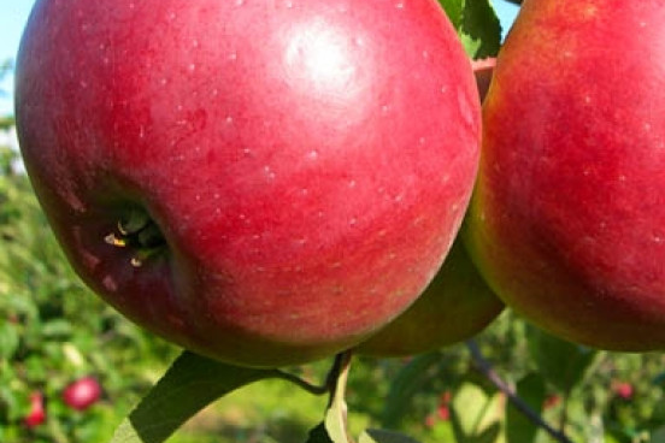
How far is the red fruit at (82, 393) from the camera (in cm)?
258.0
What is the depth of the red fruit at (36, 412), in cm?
254.6
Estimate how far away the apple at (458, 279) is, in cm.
19.9
